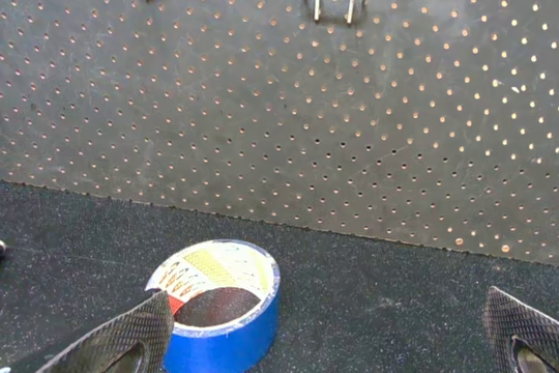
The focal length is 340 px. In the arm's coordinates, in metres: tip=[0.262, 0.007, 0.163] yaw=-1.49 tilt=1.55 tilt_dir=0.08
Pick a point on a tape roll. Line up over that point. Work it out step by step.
Tape roll: pixel (232, 326)
Going straight down, the gripper lands: below the image
Error right in the image: about -0.048 m
Error up in the image: about 0.070 m
Image right, in the arm's axes = (cos(yaw), sin(yaw)) = (cos(-1.49), sin(-1.49)) = (0.081, -0.997)
Image up, in the arm's axes = (-sin(yaw), cos(yaw)) = (0.997, 0.081)
Move = error right * image right + error up * image up = -0.048 * (0.081, -0.997) + 0.070 * (0.997, 0.081) = (0.066, 0.054) m
New position = tip + move = (0.262, 0.007) + (0.066, 0.054) = (0.328, 0.061) m
Length of the move = sqrt(0.066^2 + 0.054^2) = 0.085 m
Lined up before moving (within 0.02 m)? 0.085 >= 0.02, so no
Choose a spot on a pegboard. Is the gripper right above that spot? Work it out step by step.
Pegboard: pixel (414, 135)
Going straight down, the gripper lands: below the image
Error right in the image: about 0.083 m
Error up in the image: about 0.241 m
Image right, in the arm's axes = (cos(yaw), sin(yaw)) = (cos(-1.49), sin(-1.49)) = (0.081, -0.997)
Image up, in the arm's axes = (-sin(yaw), cos(yaw)) = (0.997, 0.081)
Move = error right * image right + error up * image up = 0.083 * (0.081, -0.997) + 0.241 * (0.997, 0.081) = (0.247, -0.063) m
New position = tip + move = (0.262, 0.007) + (0.247, -0.063) = (0.509, -0.056) m
Length of the move = sqrt(0.247^2 + (-0.063)^2) = 0.255 m
Lined up (within 0.02 m)? 0.255 >= 0.02, so no
